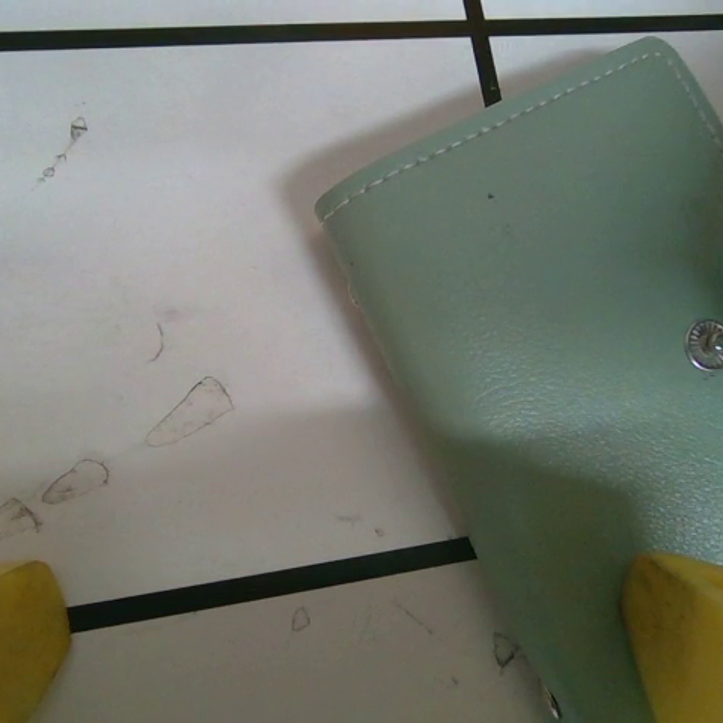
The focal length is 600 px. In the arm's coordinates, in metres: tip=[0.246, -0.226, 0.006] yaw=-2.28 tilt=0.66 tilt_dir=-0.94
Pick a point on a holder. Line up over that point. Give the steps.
Holder: pixel (570, 286)
Where the gripper would land: (329, 577)
Offset right in the picture ≈ 0.038 m
Offset up in the picture ≈ 0.047 m
Picture right, in the arm's axes = (cos(yaw), sin(yaw)) = (cos(-2.28), sin(-2.28)) = (-0.651, -0.759)
Picture up, in the arm's axes = (-sin(yaw), cos(yaw)) = (0.759, -0.651)
Move = offset right · picture right + offset up · picture up = 0.038 · (-0.651, -0.759) + 0.047 · (0.759, -0.651) = (0.011, -0.059) m
Goal = tip + move = (0.246, -0.226) + (0.011, -0.059) = (0.257, -0.285) m
Distance to move = √(0.011² + (-0.059)²) = 0.060 m
Lined up to begin with (within 0.02 m)? 0.060 ≥ 0.02, so no
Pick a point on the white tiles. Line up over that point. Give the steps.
White tiles: pixel (148, 228)
Where the gripper would land: (329, 577)
Offset right in the picture ≈ -0.032 m
Offset up in the picture ≈ 0.059 m
Picture right, in the arm's axes = (cos(yaw), sin(yaw)) = (cos(-2.28), sin(-2.28)) = (-0.651, -0.759)
Picture up, in the arm's axes = (-sin(yaw), cos(yaw)) = (0.759, -0.651)
Move = offset right · picture right + offset up · picture up = -0.032 · (-0.651, -0.759) + 0.059 · (0.759, -0.651) = (0.066, -0.014) m
Goal = tip + move = (0.246, -0.226) + (0.066, -0.014) = (0.312, -0.240) m
Distance to move = √(0.066² + (-0.014)²) = 0.067 m
Lined up to begin with (within 0.02 m)? 0.067 ≥ 0.02, so no
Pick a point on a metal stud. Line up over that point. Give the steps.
Metal stud: pixel (708, 342)
Where the gripper would land: (329, 577)
Offset right in the picture ≈ 0.062 m
Offset up in the picture ≈ 0.039 m
Picture right, in the arm's axes = (cos(yaw), sin(yaw)) = (cos(-2.28), sin(-2.28)) = (-0.651, -0.759)
Picture up, in the arm's axes = (-sin(yaw), cos(yaw)) = (0.759, -0.651)
Move = offset right · picture right + offset up · picture up = 0.062 · (-0.651, -0.759) + 0.039 · (0.759, -0.651) = (-0.011, -0.072) m
Goal = tip + move = (0.246, -0.226) + (-0.011, -0.072) = (0.235, -0.298) m
Distance to move = √((-0.011)² + (-0.072)²) = 0.073 m
Lined up to begin with (within 0.02 m)? 0.073 ≥ 0.02, so no
